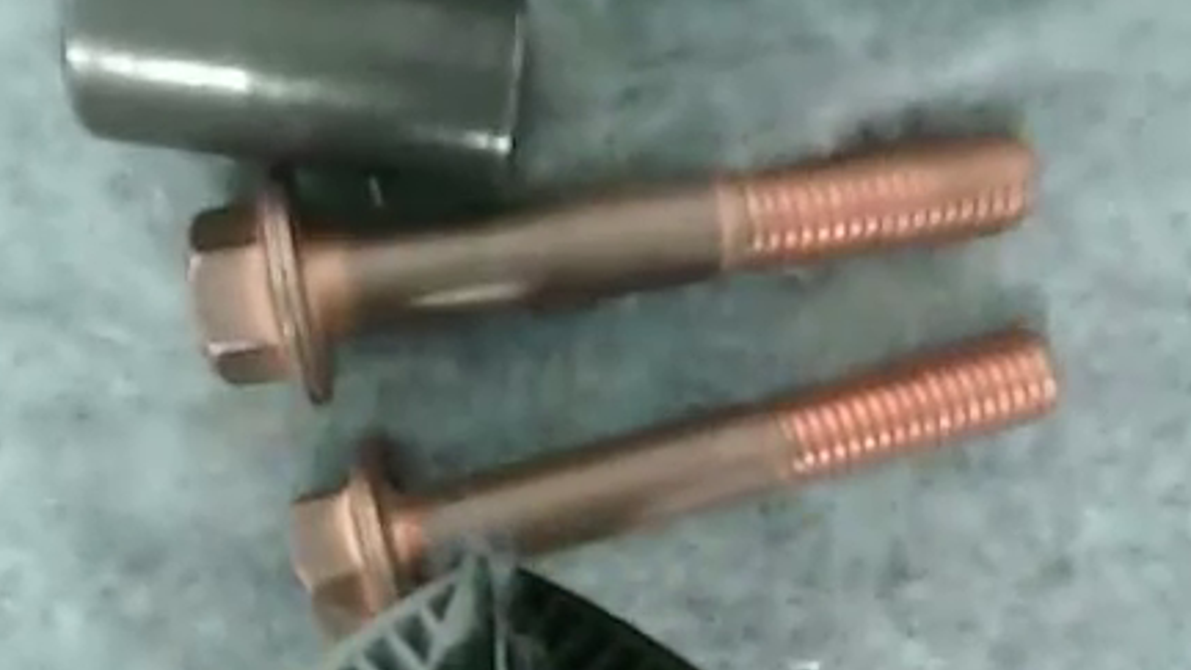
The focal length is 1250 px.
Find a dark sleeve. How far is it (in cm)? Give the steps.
Pixel: (293, 42)
Edges: (64, 12), (518, 88)
Size in pixels = sqrt((518 - 64)**2 + (88 - 12)**2) = 460 px
True size ~ 4.1 cm
Distance from the camera = focal length * true size / size in pixels = 1250 * 4.1 / 460 = 11.1 cm
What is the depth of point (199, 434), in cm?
13.9
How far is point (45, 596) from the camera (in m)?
0.143
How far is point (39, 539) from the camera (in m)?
0.140
